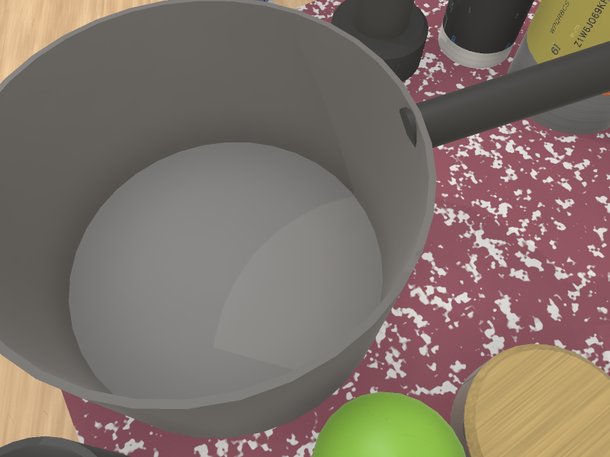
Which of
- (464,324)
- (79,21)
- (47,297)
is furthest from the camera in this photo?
(79,21)

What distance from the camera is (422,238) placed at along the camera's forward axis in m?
0.195

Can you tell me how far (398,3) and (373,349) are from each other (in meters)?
0.222

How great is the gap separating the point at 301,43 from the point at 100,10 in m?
0.245

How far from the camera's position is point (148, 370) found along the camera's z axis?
11.01 inches

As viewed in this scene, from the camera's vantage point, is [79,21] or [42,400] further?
[79,21]

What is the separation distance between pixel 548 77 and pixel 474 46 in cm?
17.2

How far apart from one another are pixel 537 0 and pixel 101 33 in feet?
1.191

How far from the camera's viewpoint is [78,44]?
0.820ft

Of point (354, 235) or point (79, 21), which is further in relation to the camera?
point (79, 21)

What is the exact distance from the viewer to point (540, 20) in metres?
0.332

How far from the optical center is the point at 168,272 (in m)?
0.307

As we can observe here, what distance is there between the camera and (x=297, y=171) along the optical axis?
1.124ft

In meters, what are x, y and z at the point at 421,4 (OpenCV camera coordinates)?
(0.098, -0.189, 0.429)

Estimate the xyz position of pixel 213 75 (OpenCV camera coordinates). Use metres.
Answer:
(-0.054, -0.090, 0.300)

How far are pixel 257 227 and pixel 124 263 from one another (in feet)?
0.273

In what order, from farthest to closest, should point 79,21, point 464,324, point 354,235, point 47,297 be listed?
point 79,21 → point 354,235 → point 464,324 → point 47,297

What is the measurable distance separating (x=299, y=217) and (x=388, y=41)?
14.3 cm

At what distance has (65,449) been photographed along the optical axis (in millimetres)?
213

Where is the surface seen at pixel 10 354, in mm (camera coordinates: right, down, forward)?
(-100, 43, 173)

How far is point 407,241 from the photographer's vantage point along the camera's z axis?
0.236 m

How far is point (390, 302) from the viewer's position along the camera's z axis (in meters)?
0.182

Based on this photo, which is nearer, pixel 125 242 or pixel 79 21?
pixel 125 242
